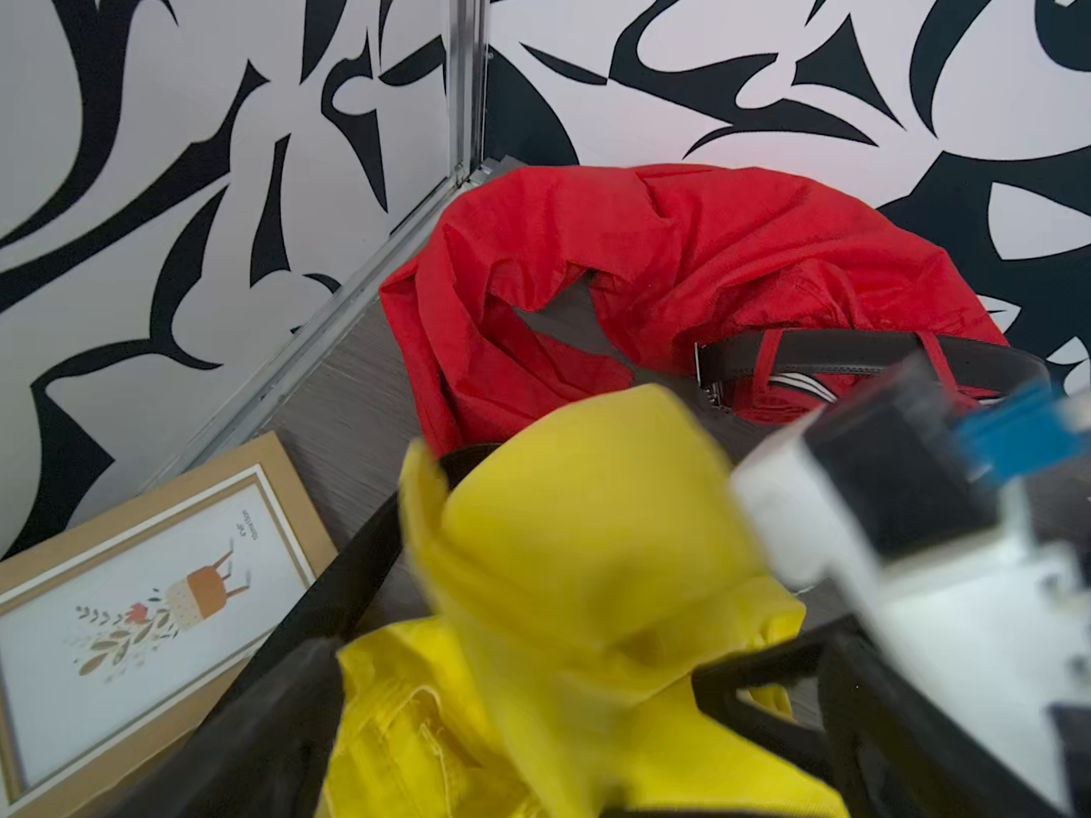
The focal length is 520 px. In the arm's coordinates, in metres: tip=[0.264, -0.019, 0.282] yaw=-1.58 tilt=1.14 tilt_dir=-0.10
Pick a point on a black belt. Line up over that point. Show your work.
Black belt: at (991, 367)
Going straight down, the gripper lands at: (478, 771)
Error right in the picture ≈ 0.346 m
Error up in the picture ≈ 0.227 m
Picture right, in the arm's axes = (cos(yaw), sin(yaw)) = (cos(-1.58), sin(-1.58)) = (-0.009, -1.000)
Picture up, in the arm's axes = (-sin(yaw), cos(yaw)) = (1.000, -0.009)
Move = error right × picture right + error up × picture up = 0.346 × (-0.009, -1.000) + 0.227 × (1.000, -0.009) = (0.224, -0.348) m
Target = tip + move = (0.264, -0.019) + (0.224, -0.348) = (0.488, -0.367) m
Distance to move = √(0.224² + (-0.348)²) = 0.414 m
Lined up already (within 0.02 m)? 0.414 ≥ 0.02, so no
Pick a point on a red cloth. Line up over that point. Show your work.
Red cloth: at (714, 251)
Going straight down, the gripper lands at: (478, 771)
Error right in the picture ≈ 0.170 m
Error up in the picture ≈ 0.363 m
Picture right, in the arm's axes = (cos(yaw), sin(yaw)) = (cos(-1.58), sin(-1.58)) = (-0.009, -1.000)
Picture up, in the arm's axes = (-sin(yaw), cos(yaw)) = (1.000, -0.009)
Move = error right × picture right + error up × picture up = 0.170 × (-0.009, -1.000) + 0.363 × (1.000, -0.009) = (0.361, -0.173) m
Target = tip + move = (0.264, -0.019) + (0.361, -0.173) = (0.625, -0.192) m
Distance to move = √(0.361² + (-0.173)²) = 0.400 m
Lined up already (within 0.02 m)? 0.400 ≥ 0.02, so no
